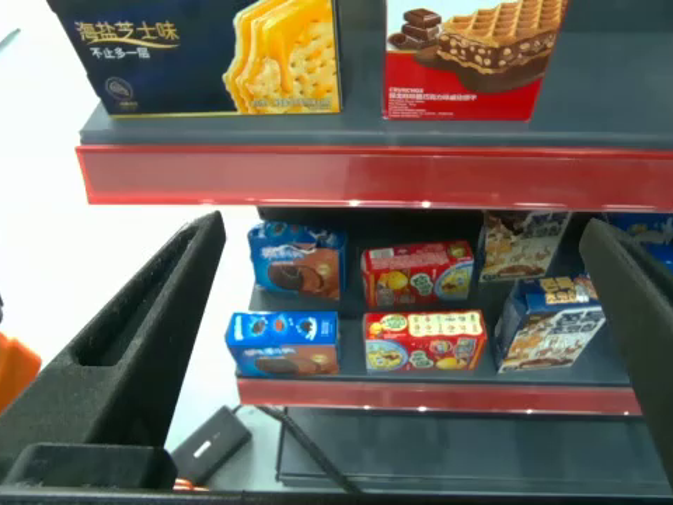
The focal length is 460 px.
A straight line from the red wafer box @ (470, 56) to the black cracker box @ (211, 56) would be 0.151 m long.
In this photo, of the black cracker box @ (211, 56) and the spot at pixel (201, 399), the one closer to the camera is the black cracker box @ (211, 56).
The red wafer box @ (470, 56) appears at a camera distance of 0.260 m.
Looking at the spot at pixel (368, 140) and the spot at pixel (655, 247), the camera sits closer to the spot at pixel (368, 140).
The spot at pixel (218, 128) appears at a camera distance of 0.305 m.
The range offset of the spot at pixel (3, 149) beyond the spot at pixel (533, 177) is 1.402 m.
The camera is separated from the spot at pixel (275, 139) by 0.299 m.
